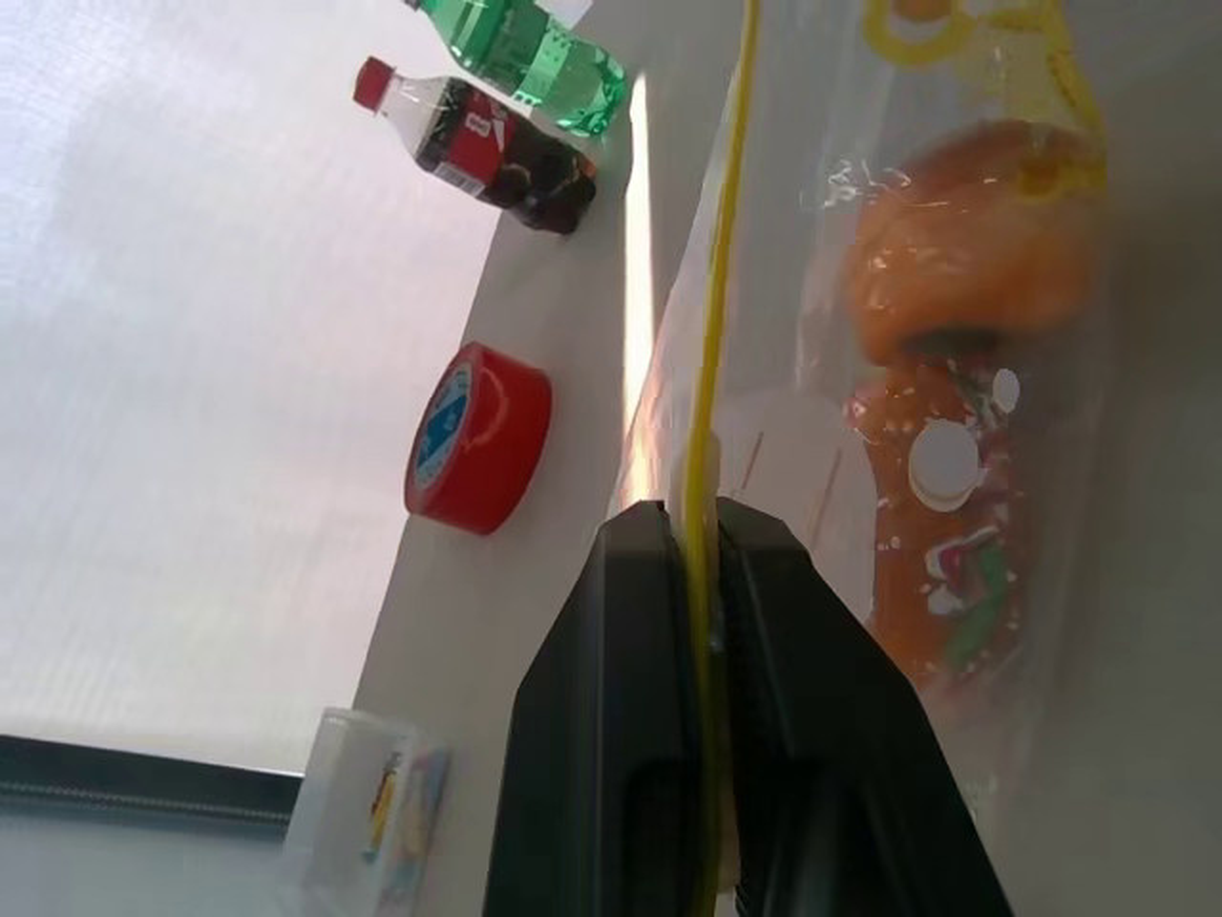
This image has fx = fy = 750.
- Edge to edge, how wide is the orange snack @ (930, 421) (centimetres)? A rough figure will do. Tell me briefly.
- 3 cm or so.
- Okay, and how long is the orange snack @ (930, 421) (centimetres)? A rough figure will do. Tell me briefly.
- Roughly 7 cm at its longest.
